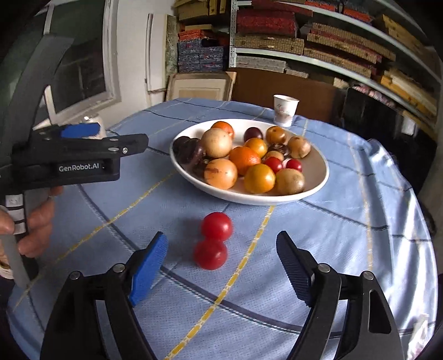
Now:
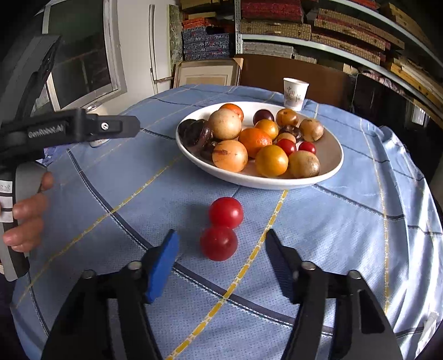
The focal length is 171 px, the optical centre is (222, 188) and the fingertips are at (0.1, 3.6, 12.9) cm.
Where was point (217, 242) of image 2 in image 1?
[208, 253]
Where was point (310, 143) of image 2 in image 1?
[296, 160]
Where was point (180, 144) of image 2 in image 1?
[174, 161]
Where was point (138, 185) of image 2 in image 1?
[134, 198]
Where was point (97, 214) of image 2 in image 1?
[94, 225]
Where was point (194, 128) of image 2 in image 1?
[188, 146]
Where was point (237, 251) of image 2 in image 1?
[227, 262]
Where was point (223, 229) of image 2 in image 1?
[214, 242]
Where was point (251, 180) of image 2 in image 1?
[240, 196]
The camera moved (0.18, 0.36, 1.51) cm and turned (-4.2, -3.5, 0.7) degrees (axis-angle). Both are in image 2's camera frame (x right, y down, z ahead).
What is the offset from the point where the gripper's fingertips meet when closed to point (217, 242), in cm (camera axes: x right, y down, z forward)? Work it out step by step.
Match in image 1: (208, 253)
Lens distortion: small
Without the rotation = (208, 253) rotated by (4.2, 3.5, -0.7) degrees = (219, 239)
Disparity in y = 239 − 242 = -3 px, too small to triangulate
Estimated depth ≈ 12.3 cm
Right of the camera = (x − centre x) × depth / focal length = (217 − 222) × 12.3 / 171 = -0.4 cm
Down from the camera = (y − centre y) × depth / focal length = (242 − 188) × 12.3 / 171 = 3.9 cm
Offset = (right, down, depth) − fingertips = (-0.4, 3.9, 12.3) − (0.1, 3.6, 12.9) = (-0.5, 0.3, -0.6) cm
Between the fingers? yes
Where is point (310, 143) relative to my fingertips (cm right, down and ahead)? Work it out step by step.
Match in image 1: (296, 160)
Lens distortion: too large to triangulate
Estimated depth ≈ 21.6 cm
Right of the camera ≈ 12.5 cm
Down from the camera ≈ -6.5 cm
Offset = (right, down, depth) − fingertips = (12.5, -6.5, 21.6) − (0.1, 3.6, 12.9) = (12.4, -10.1, 8.7) cm
Between the fingers? no
